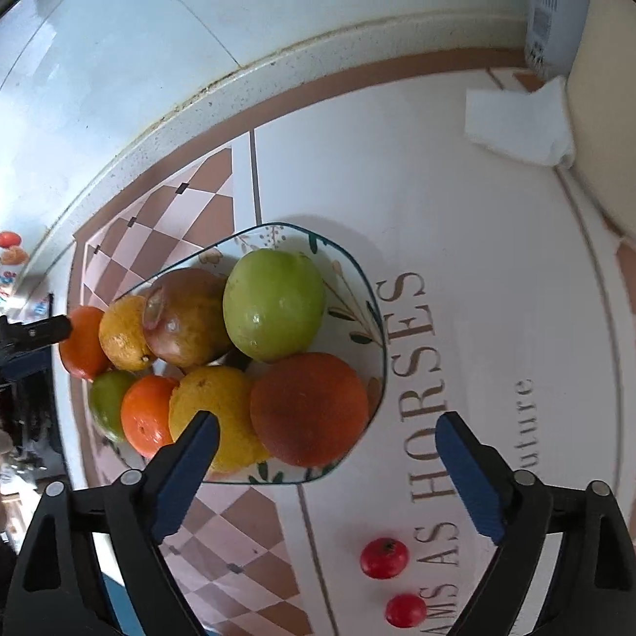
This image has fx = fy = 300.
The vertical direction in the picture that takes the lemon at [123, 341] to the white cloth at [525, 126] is up.
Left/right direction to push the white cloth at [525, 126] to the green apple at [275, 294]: left.
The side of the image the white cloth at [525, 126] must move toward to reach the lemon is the left.
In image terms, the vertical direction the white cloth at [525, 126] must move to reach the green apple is down.
